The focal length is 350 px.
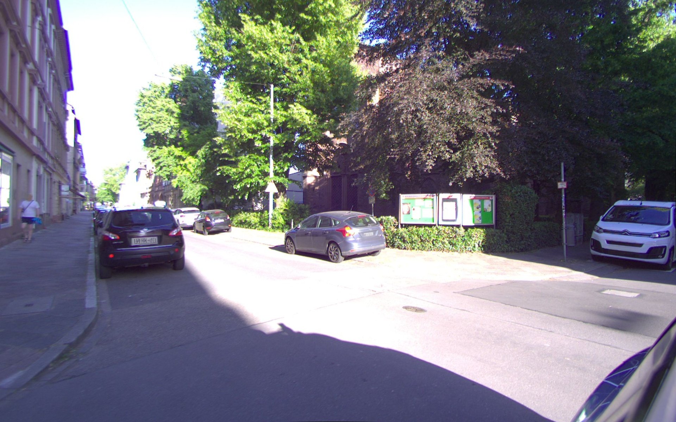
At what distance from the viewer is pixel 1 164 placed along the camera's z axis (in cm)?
1161

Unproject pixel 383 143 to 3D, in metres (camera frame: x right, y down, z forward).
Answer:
(2.31, -2.83, 16.15)

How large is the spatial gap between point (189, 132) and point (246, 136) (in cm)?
1905

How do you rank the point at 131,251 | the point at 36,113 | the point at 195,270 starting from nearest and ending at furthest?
the point at 131,251 → the point at 195,270 → the point at 36,113

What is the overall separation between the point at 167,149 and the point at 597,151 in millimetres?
34522

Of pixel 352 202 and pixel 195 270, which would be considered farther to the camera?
pixel 352 202

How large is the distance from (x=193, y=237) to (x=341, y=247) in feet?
39.5

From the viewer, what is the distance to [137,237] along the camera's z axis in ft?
25.2

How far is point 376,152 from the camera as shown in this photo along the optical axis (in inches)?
663

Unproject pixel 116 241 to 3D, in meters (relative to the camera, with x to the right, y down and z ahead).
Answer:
(-4.70, 0.72, 7.56)

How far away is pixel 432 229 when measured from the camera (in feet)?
40.7

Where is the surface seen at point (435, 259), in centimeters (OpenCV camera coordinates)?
(309, 151, 1058)

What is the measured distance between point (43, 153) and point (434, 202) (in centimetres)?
2366

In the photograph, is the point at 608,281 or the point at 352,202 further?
the point at 352,202

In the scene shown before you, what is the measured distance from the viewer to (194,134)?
38951 millimetres

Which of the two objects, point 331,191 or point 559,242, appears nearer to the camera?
point 559,242

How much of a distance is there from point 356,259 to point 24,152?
15857 mm

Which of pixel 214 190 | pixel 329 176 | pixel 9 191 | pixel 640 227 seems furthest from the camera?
pixel 329 176

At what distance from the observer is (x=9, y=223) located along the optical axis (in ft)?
42.9

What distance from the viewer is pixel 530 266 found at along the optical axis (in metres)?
9.50

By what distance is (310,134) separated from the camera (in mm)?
20871

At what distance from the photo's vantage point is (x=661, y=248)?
9.63 m

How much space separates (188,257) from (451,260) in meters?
7.91
